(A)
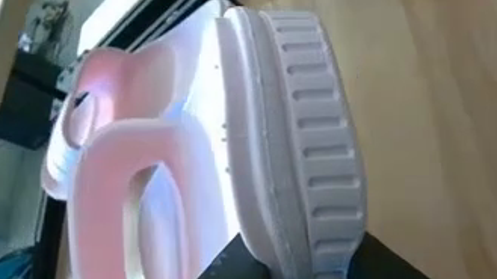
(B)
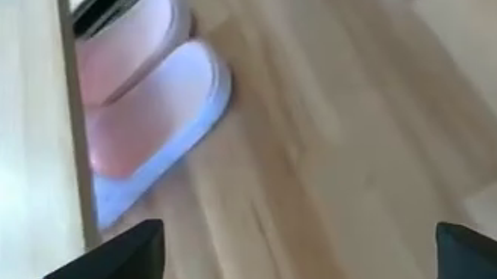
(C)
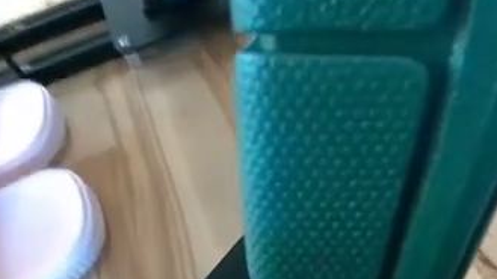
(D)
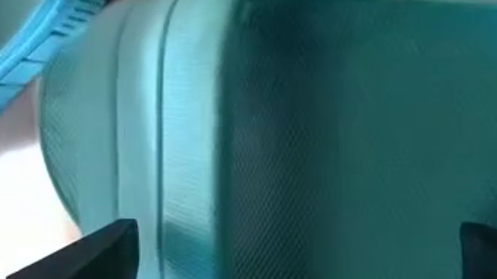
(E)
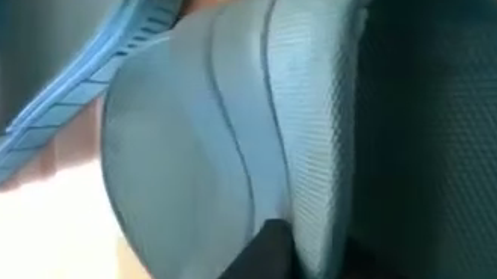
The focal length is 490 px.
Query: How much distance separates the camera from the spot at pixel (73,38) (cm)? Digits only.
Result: 23.6
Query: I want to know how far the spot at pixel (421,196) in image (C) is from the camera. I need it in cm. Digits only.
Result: 5.0
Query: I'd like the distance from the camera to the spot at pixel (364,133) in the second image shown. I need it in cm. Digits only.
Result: 34.0
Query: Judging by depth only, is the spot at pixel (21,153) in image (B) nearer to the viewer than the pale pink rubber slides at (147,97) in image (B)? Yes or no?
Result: yes
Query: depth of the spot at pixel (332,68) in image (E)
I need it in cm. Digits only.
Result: 8.5
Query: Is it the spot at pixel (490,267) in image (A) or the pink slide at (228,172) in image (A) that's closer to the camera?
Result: pink slide at (228,172) in image (A)
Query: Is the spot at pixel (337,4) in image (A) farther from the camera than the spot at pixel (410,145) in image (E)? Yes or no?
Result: yes
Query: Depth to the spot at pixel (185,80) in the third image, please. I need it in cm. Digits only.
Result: 38.2
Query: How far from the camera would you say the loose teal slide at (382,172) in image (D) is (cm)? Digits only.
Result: 11.6
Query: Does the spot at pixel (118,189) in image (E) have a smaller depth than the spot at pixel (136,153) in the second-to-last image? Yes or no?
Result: no
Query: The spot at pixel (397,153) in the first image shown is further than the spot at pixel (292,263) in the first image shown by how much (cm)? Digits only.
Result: 12.8
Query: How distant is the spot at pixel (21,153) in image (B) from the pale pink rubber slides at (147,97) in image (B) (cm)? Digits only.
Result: 14.8
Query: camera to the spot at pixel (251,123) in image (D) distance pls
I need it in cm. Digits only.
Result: 12.6
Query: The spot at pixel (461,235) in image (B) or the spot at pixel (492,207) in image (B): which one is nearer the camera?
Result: spot at pixel (461,235) in image (B)
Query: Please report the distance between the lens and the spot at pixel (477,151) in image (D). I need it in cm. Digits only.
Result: 10.5
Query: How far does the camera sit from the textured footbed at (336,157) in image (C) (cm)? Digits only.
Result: 4.9
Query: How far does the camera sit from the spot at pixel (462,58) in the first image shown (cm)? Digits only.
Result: 20.4
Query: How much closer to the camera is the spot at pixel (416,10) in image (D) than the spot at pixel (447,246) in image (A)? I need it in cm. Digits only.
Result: 6.8
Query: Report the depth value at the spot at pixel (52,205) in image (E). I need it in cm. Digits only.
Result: 25.3
